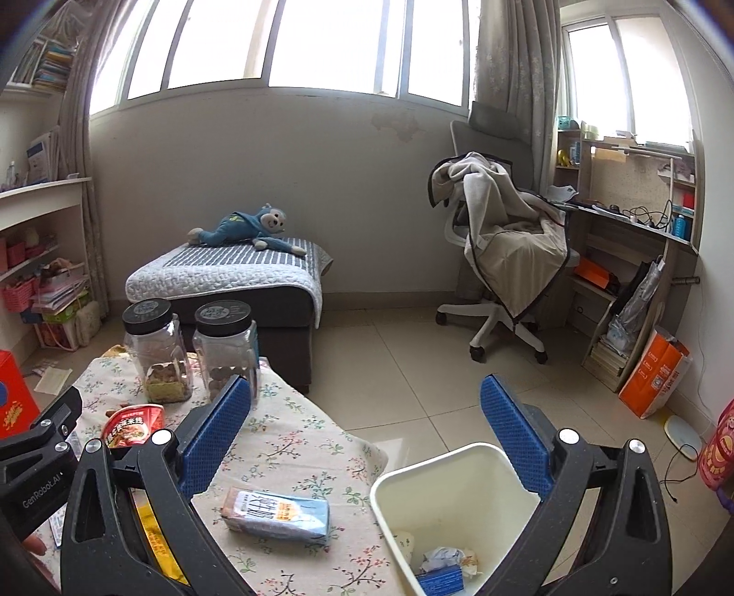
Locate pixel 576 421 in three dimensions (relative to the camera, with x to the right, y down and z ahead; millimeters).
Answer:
(719, 416, 711)

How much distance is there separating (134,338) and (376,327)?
40.12 inches

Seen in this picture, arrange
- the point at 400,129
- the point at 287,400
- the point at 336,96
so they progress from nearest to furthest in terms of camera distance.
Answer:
the point at 287,400 → the point at 336,96 → the point at 400,129

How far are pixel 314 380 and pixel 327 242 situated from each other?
644 millimetres

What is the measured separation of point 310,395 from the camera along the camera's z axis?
81.4cm

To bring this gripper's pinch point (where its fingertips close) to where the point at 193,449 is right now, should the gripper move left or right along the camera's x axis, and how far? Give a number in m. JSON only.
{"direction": "left", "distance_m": 0.053}

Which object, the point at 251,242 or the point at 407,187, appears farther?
the point at 407,187

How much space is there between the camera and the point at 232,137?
95.7 centimetres

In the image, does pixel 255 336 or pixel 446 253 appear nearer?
pixel 255 336

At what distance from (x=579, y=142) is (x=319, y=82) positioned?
1490 millimetres

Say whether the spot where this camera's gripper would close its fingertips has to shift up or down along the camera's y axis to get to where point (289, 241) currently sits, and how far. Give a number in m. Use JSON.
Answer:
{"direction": "up", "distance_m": 0.245}

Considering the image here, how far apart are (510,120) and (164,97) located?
1685 mm

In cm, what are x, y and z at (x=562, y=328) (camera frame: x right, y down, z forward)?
(114.1, 16.9, 137.5)

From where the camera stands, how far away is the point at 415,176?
4.060 feet

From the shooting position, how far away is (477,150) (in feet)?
3.632

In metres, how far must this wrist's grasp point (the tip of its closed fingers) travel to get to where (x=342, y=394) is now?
0.754

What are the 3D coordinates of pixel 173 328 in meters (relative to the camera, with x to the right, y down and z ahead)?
(-0.306, 0.045, 0.371)

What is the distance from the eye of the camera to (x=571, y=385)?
0.896m

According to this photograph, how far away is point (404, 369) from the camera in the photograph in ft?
3.211

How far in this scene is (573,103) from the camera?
1.192m

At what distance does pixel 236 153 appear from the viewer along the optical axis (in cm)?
99.3

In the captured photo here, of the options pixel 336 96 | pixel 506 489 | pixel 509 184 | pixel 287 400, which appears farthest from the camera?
pixel 336 96

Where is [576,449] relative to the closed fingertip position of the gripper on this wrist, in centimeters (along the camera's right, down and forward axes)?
(5.8, 0.6, -7.3)

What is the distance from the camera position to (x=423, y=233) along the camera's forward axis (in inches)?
53.64

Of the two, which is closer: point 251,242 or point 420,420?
point 420,420

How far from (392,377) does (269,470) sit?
66.3cm

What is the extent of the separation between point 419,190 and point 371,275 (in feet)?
1.560
